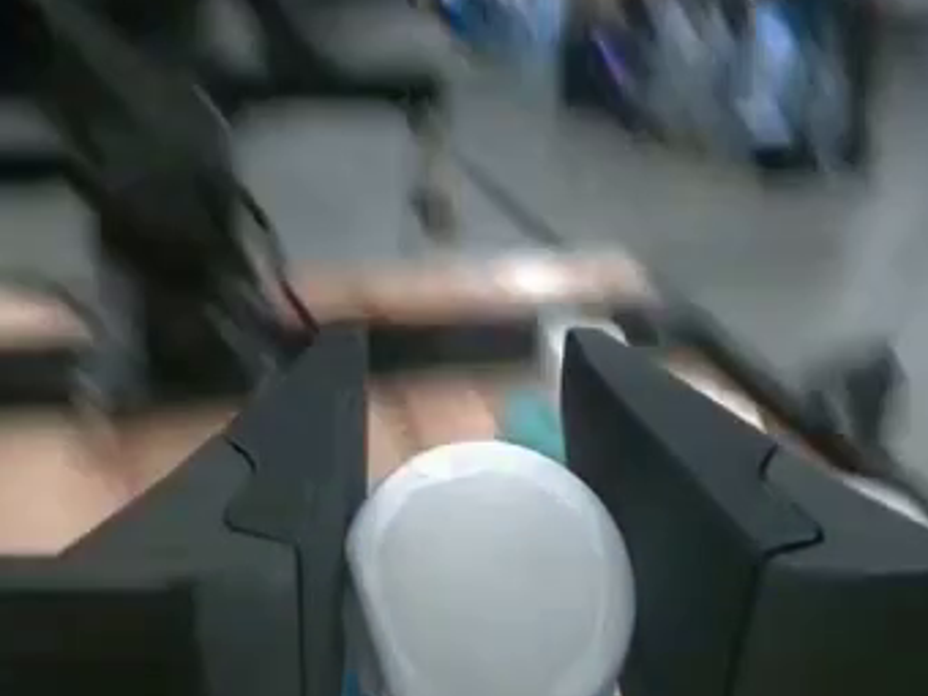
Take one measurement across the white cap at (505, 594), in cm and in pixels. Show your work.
Real span: about 2.3 cm
Edges: (367, 621), (629, 570)
Apparent span = sqrt((629 - 367)^2 + (621 - 570)^2) = 267 px
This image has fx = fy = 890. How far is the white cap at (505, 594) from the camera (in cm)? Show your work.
Depth = focal length * real span / apparent span = 890 * 2.3 / 267 = 7.7 cm
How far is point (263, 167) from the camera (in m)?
3.972
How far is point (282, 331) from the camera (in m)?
0.583
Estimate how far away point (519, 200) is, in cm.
376.5
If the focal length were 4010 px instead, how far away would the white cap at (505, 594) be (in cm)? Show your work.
Depth = focal length * real span / apparent span = 4010 * 2.3 / 267 = 34.5 cm
